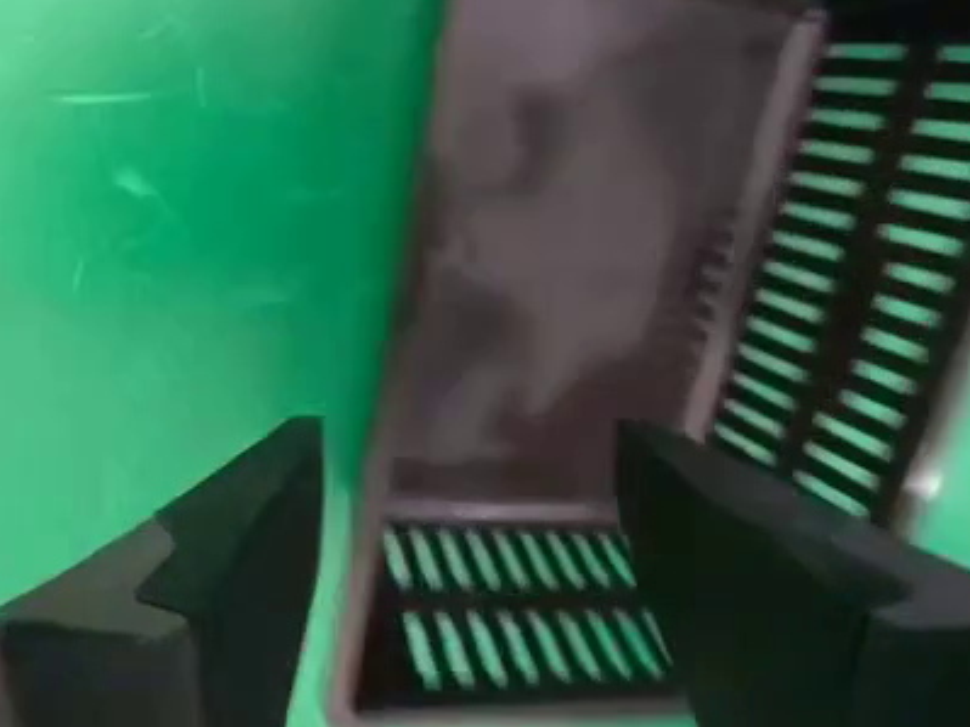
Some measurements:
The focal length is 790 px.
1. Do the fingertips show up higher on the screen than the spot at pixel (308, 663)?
yes
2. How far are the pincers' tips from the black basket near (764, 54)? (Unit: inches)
5 inches
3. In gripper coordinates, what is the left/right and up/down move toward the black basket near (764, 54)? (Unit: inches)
right: 3 inches, then up: 2 inches
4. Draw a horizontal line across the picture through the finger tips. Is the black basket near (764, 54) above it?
yes
